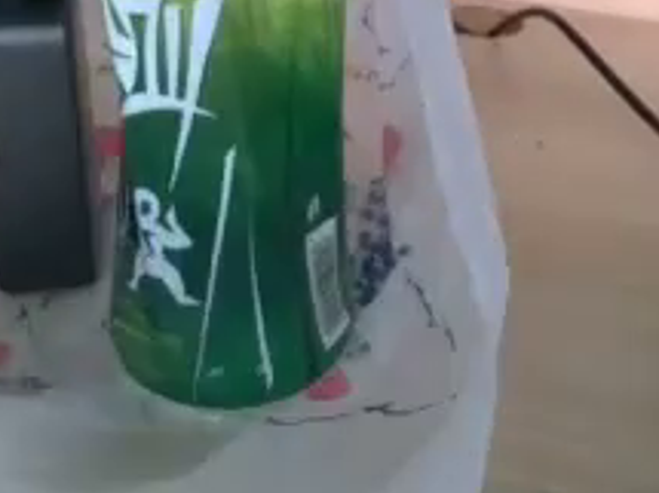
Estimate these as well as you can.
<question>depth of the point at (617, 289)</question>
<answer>Looks like 353 millimetres.</answer>
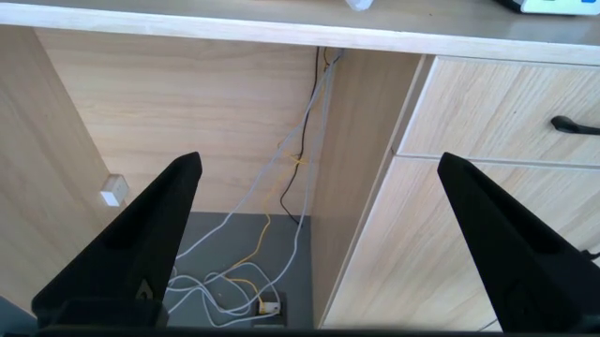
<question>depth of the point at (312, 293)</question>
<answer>Looks like 1080 millimetres.</answer>
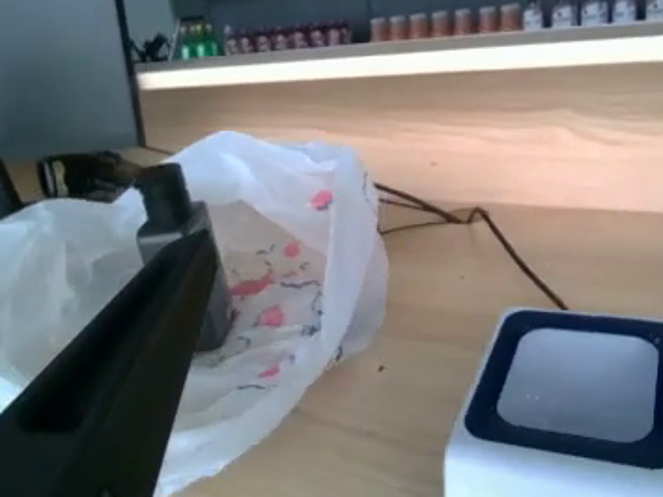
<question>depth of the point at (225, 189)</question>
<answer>Looks like 527 millimetres.</answer>
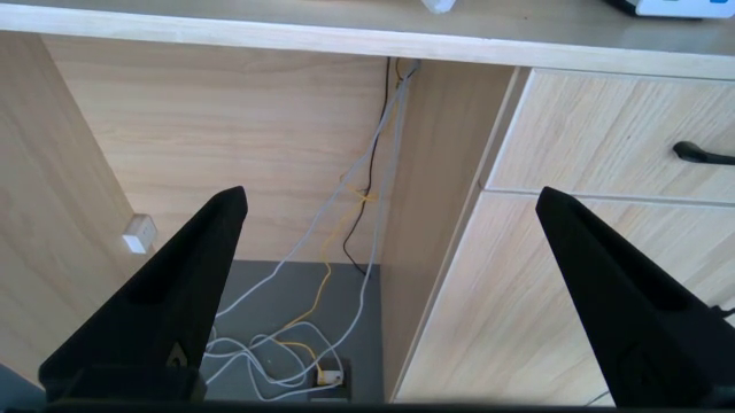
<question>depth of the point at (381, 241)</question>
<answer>Looks like 1162 millimetres.</answer>
